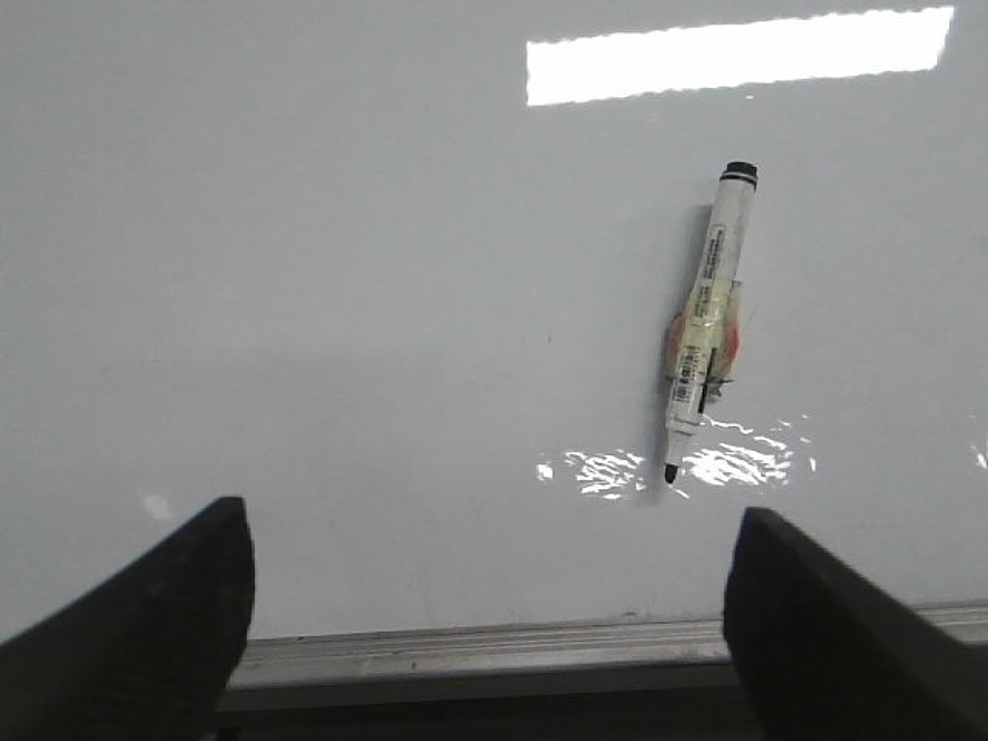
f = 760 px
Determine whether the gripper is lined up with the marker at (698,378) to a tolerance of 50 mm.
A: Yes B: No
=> B
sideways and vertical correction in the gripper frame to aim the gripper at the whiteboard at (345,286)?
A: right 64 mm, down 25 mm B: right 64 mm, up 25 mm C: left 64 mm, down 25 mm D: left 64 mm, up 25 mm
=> C
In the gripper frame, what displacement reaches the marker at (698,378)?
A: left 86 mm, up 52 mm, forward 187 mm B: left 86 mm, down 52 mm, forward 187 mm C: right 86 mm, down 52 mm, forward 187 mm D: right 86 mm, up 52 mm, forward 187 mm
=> C
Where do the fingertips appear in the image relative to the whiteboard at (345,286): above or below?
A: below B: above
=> A
